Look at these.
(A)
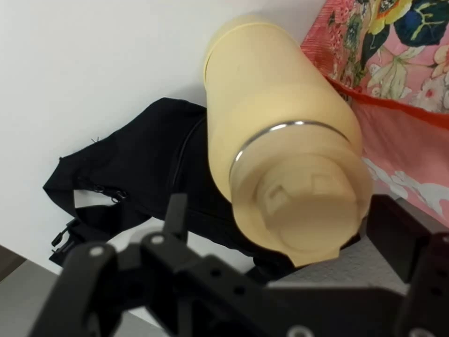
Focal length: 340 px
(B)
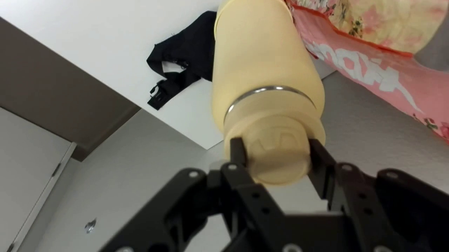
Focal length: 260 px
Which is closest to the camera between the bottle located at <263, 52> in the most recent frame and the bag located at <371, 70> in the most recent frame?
the bottle

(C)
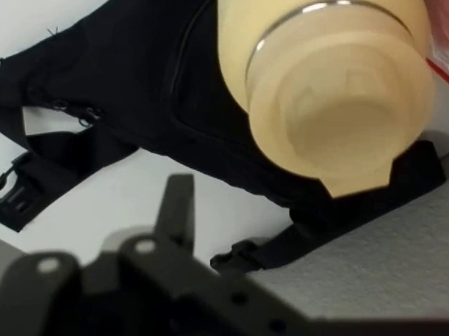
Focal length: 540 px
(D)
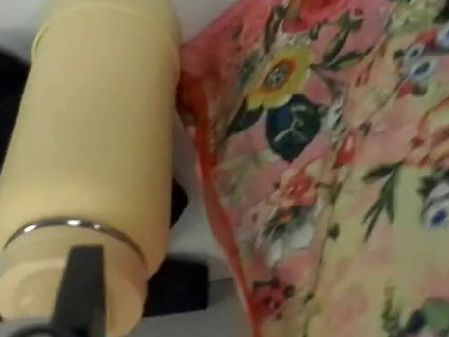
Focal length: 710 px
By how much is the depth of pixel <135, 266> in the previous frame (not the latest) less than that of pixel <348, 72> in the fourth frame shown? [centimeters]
25.8 centimeters

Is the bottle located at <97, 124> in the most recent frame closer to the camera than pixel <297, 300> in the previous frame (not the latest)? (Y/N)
Y

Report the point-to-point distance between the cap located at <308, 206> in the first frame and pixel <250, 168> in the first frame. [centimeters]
about 3.4 centimeters

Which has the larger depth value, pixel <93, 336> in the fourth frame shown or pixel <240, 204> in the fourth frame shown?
pixel <240, 204> in the fourth frame shown

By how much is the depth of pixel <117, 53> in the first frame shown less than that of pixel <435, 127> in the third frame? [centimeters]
17.0 centimeters

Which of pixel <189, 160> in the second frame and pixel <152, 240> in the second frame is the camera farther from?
pixel <189, 160> in the second frame

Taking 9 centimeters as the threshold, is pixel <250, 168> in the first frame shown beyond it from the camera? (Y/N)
Y

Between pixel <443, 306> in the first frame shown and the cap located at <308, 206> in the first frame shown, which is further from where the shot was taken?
the cap located at <308, 206> in the first frame shown

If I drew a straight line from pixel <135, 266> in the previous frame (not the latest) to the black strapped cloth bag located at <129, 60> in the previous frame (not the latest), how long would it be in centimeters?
about 29.4 centimeters

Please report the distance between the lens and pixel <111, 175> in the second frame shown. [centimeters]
about 146.1 centimeters

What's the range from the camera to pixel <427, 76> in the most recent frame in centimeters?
about 30.6 centimeters

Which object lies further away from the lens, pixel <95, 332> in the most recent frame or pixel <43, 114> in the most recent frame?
pixel <43, 114> in the most recent frame

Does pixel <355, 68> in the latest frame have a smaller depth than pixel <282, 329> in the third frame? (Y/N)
N

